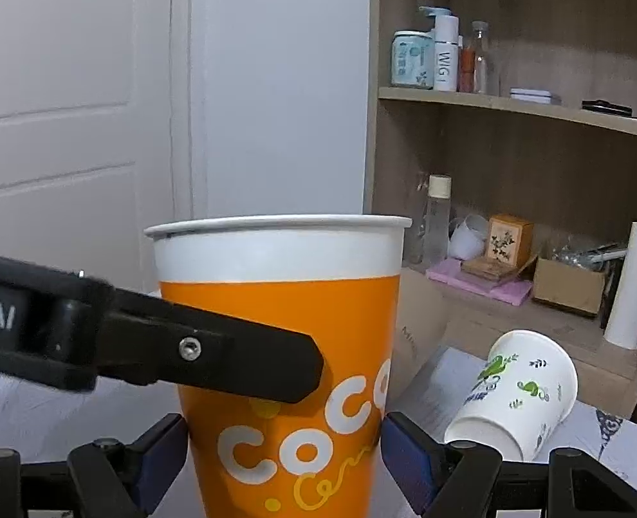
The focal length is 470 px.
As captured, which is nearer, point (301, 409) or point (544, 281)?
point (301, 409)

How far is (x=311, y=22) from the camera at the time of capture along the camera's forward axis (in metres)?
1.152

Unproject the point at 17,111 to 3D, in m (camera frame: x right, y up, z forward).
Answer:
(-0.752, 0.402, 1.013)

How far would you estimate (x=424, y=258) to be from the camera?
88.2 centimetres

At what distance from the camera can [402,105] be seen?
30.31 inches

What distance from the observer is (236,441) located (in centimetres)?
11.0

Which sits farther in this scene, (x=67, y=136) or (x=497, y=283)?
(x=67, y=136)

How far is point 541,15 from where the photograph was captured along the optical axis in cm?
74.5

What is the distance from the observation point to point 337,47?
1.127 metres

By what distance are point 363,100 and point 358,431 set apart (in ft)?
3.590

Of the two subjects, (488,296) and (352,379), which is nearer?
(352,379)

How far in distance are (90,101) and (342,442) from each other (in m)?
1.333

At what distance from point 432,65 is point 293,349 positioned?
68.2cm

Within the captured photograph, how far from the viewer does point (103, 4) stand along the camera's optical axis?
1123mm

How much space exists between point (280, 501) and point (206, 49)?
1.525 metres

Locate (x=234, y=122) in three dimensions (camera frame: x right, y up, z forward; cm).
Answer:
(-24.7, 41.7, 140.3)

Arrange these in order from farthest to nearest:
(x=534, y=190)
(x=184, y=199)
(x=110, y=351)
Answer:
(x=184, y=199) > (x=534, y=190) > (x=110, y=351)

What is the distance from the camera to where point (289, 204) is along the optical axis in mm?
1346

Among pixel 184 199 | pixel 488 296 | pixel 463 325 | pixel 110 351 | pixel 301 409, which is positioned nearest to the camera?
pixel 110 351

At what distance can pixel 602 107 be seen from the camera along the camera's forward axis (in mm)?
626

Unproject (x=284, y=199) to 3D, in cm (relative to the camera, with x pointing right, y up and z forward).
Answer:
(-9.4, 17.0, 135.0)

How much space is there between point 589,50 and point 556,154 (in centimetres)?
21.2

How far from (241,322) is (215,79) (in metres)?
1.459
